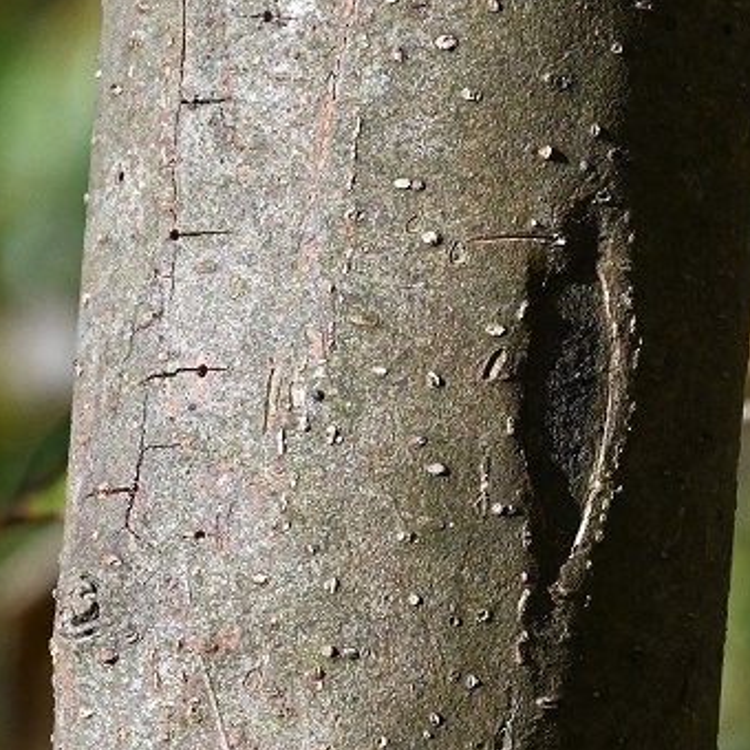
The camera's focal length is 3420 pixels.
Operator: Looking at this photo, what's the depth of the dark crevice in bark @ [563, 391] (centimetres)? Digits only.
Robot: 48.3
Operator: How far off is pixel [197, 559] from the dark crevice in bark @ [563, 391] (centimetres)? Digits only.
Robot: 5.7
Operator: In this picture, how far from the camera is pixel [84, 548] (centimetres)? Digits only.
Robot: 49.8
Operator: How far do you reckon pixel [640, 528] is from pixel [84, 548] (centimetres)? Digits only.
Robot: 8.1
Operator: From where this photo was taken, how far away is pixel [243, 563] (centimetres)? Digits only.
Robot: 48.0
Operator: Give me the depth of pixel [197, 559]. (Unit: centimetres) Digits only.
Robot: 48.3
Operator: What's the range from the camera to pixel [640, 528] (centimetres)? Digits only.
Robot: 48.5
